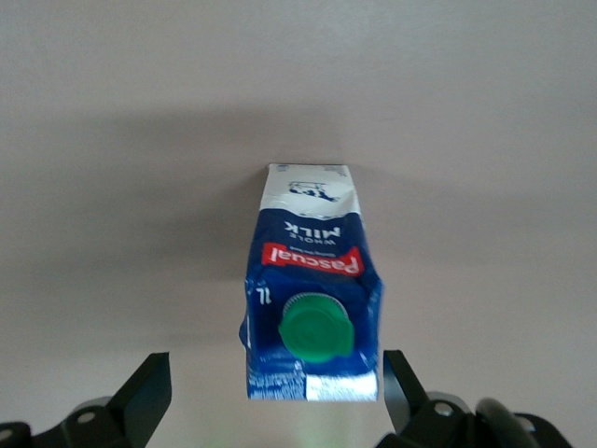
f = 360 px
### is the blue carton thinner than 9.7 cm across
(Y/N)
Y.

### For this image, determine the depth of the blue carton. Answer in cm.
17.3 cm.

